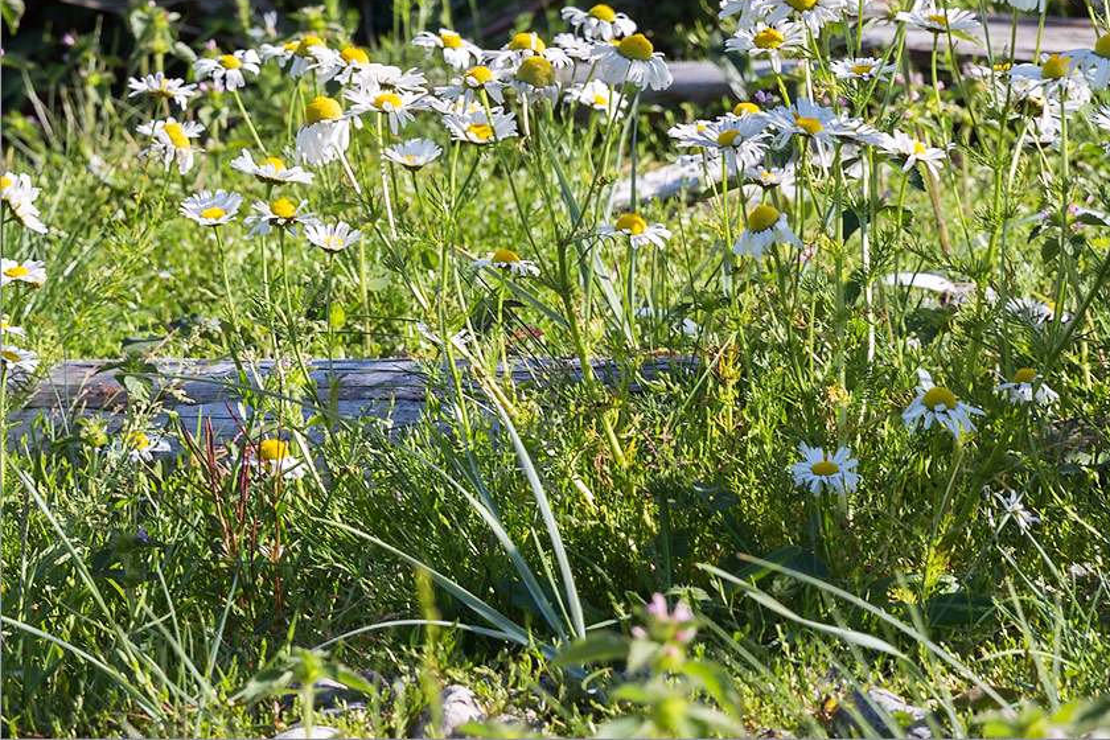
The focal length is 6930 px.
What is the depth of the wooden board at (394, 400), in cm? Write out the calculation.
Edge pixels: (43, 374), (688, 370)
Actual size ≈ 32.2 cm
Apparent size = √((688 - 43)² + (374 - 370)²) = 645 px
Depth = focal length · actual size / apparent size = 6930 · 32.2 / 645 = 346.0 cm
